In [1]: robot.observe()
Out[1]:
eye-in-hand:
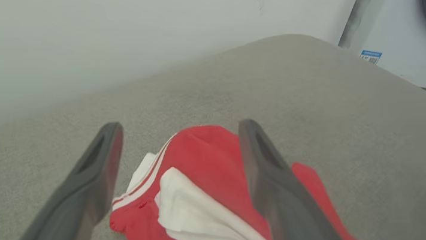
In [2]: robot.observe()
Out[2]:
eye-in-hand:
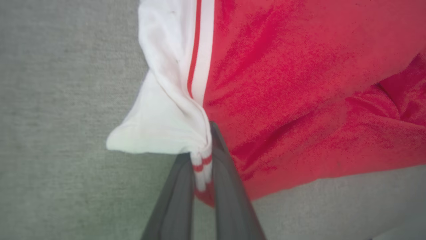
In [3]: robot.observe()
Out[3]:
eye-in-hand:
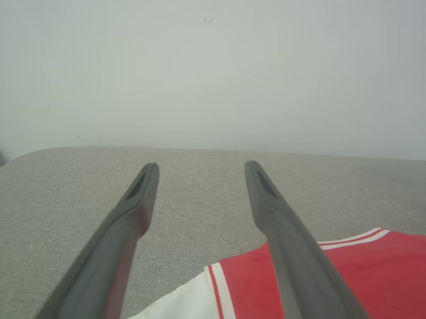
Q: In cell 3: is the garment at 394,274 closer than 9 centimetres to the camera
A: no
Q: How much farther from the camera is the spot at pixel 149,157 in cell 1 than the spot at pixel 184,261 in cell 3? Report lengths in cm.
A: 6.0
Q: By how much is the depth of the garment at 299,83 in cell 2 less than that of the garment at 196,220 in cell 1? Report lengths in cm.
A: 7.6
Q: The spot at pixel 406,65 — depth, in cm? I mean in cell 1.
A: 114.0
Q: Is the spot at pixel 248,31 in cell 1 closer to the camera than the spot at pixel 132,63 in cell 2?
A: no
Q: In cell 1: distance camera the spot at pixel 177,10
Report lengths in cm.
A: 60.8
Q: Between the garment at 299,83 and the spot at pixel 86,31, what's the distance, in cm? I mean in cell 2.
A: 16.2
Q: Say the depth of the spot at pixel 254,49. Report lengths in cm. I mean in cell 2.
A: 12.7
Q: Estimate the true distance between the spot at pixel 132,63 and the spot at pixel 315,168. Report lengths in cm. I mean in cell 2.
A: 16.2
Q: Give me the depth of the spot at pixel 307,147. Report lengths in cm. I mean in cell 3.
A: 66.6
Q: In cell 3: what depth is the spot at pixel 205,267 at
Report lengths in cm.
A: 23.3
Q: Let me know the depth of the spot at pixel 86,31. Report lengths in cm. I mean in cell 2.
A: 10.9
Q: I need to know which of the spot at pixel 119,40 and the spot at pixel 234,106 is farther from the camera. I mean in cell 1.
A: spot at pixel 119,40
